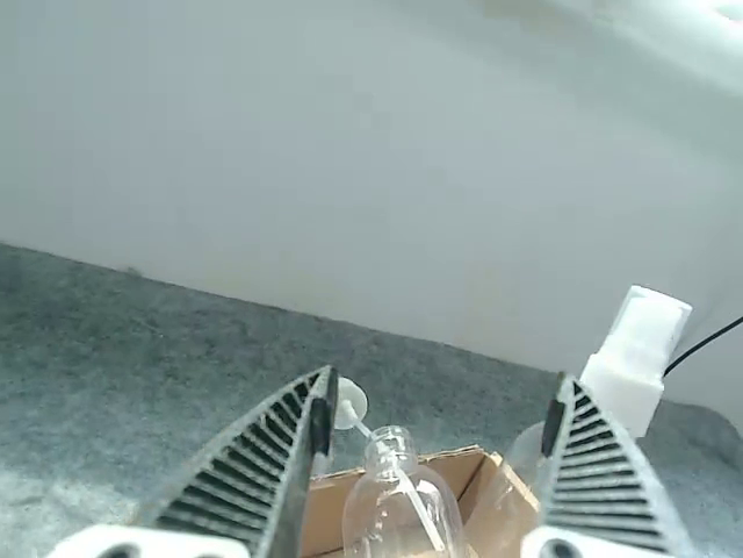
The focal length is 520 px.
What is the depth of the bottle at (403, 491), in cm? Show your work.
Real size ≈ 3.6 cm
Endpoints: (352, 491), (451, 491)
Size in the image = 451 - 352 = 99 px
Distance = focal length * real size / size in the image = 520 * 3.6 / 99 = 18.9 cm
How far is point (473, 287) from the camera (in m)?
0.393
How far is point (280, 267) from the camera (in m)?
0.360
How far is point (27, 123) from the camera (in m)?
0.297
